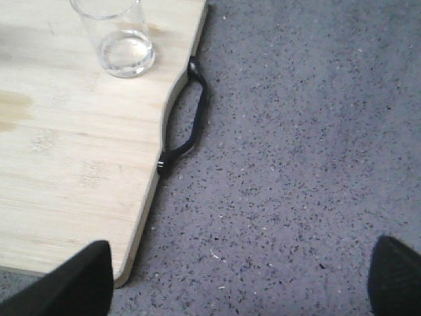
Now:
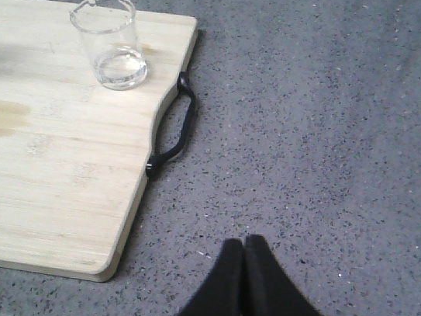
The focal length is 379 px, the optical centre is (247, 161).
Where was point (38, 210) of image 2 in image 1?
[46, 213]
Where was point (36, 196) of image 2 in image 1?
[43, 197]
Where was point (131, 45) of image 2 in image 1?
[137, 27]
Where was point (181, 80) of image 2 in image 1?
[191, 65]
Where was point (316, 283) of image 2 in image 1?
[336, 290]
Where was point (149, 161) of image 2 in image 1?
[160, 159]
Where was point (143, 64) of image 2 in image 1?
[151, 47]
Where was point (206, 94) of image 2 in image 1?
[218, 80]
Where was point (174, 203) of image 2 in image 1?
[187, 202]
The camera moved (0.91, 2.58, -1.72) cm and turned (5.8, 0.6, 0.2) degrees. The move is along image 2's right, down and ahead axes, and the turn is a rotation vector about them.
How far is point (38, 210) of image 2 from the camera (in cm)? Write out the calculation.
In image 1: (46, 213)
Lens distortion: small
Without the rotation = (46, 213) rotated by (-5.8, -0.6, -0.2) degrees = (37, 254)
Shift in y = 254 − 210 = 44 px
Pixels from centre = 254 − 161 = 93 px
Depth = (focal length × move down − pixels from centre × move ahead) ÷ shift = (379 × 2.58 − 93 × (-1.72)) ÷ 44 = (977.82 − (-159.96)) ÷ 44 = 1137.78 ÷ 44 = 25.9 cm
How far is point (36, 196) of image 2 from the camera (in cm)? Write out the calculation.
In image 1: (43, 197)
Lens distortion: small
Without the rotation = (43, 197) rotated by (-5.8, -0.6, -0.2) degrees = (35, 237)
Shift in y = 237 − 196 = 41 px
Pixels from centre = 237 − 161 = 76 px
Depth = (focal length × move down − pixels from centre × move ahead) ÷ shift = (379 × 2.58 − 76 × (-1.72)) ÷ 41 = (977.82 − (-130.72)) ÷ 41 = 1108.54 ÷ 41 = 27.0 cm
